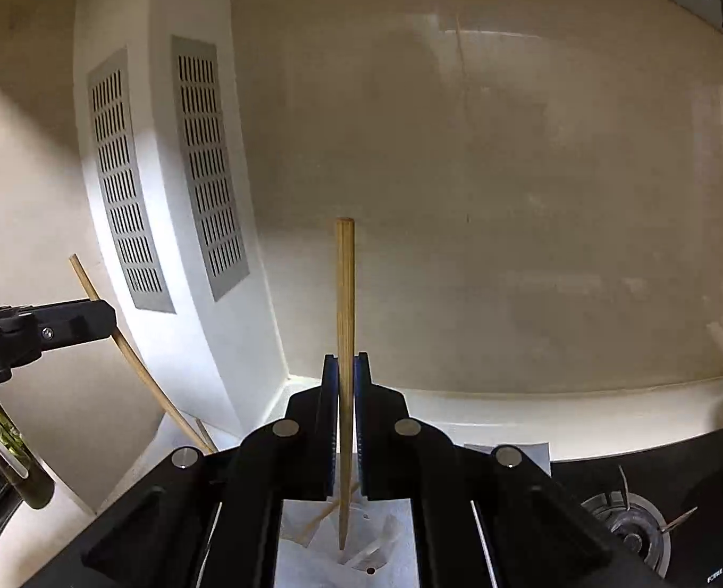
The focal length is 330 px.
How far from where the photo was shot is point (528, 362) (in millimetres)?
407

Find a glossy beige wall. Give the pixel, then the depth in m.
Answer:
(505, 204), 0.323 m

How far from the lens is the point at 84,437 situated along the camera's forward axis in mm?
263

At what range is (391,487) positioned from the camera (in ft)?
0.228

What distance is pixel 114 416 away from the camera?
31.8cm

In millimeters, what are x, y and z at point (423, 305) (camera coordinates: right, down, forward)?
(78, 14, 404)

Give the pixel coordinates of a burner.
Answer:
[632,523]

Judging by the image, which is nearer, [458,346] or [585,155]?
[585,155]

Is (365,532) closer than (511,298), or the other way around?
(365,532)

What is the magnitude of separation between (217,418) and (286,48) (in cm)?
47.3

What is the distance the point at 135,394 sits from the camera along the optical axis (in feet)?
1.180

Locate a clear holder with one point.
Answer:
(372, 549)

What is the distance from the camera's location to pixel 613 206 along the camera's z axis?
0.938 feet

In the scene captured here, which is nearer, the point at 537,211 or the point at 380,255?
the point at 537,211

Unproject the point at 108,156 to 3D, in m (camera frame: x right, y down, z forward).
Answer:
(-0.262, -0.143, 0.242)

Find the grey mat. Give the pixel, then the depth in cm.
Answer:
[303, 565], 21.9 cm

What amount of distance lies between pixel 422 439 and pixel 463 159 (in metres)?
0.309

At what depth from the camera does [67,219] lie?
246mm

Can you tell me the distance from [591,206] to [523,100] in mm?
139

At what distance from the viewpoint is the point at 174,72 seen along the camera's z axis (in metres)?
0.224

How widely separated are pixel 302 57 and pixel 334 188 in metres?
0.161
